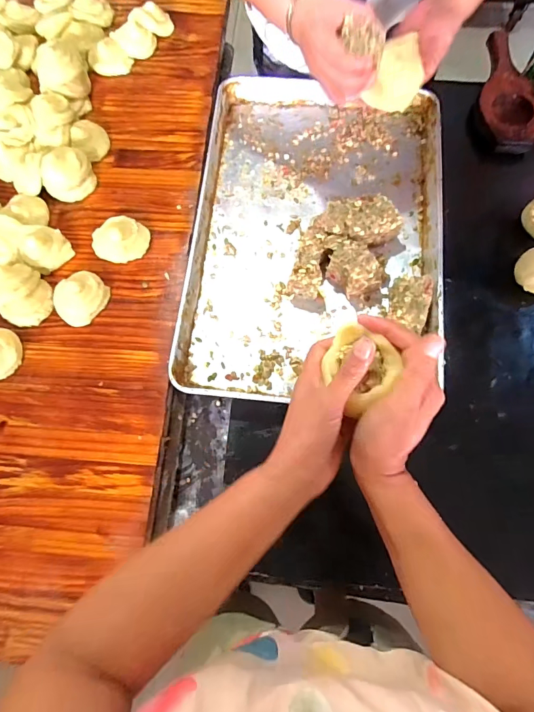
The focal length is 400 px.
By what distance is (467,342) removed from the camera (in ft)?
2.131

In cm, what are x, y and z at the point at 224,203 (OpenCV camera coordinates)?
(-7.7, -27.7, 73.4)

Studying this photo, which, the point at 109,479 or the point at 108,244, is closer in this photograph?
the point at 109,479

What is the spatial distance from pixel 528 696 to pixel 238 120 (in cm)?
88.4

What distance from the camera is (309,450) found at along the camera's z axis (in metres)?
0.309

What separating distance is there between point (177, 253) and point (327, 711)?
61.3cm

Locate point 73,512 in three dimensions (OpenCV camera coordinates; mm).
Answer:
(-271, 220, 568)

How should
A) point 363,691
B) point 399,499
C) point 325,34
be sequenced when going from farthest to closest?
point 325,34 > point 399,499 > point 363,691

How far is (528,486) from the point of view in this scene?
23.29 inches

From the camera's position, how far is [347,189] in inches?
29.23

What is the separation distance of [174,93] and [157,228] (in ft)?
0.956

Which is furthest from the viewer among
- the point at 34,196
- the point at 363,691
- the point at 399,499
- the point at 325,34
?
the point at 34,196

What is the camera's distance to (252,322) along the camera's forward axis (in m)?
0.671

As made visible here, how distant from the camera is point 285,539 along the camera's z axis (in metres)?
0.587

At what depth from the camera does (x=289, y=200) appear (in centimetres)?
73.8

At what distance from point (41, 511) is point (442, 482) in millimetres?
579

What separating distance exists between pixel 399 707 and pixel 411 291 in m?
0.504

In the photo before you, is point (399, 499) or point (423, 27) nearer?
point (399, 499)

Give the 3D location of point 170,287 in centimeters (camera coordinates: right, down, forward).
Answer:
(-15.8, -11.2, 65.8)

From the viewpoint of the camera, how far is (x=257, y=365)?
2.115 feet

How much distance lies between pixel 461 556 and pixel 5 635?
1.869 feet

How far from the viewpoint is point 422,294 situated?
2.019 ft
